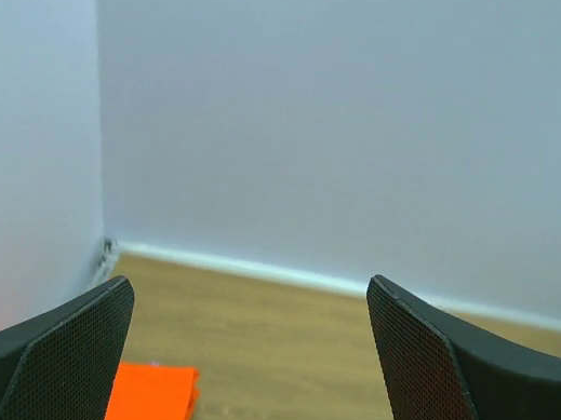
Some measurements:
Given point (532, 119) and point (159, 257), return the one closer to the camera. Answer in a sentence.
Point (532, 119) sits closer.

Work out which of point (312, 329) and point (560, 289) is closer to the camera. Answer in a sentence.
That would be point (312, 329).

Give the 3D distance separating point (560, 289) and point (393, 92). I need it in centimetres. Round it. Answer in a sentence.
I get 61 centimeters.

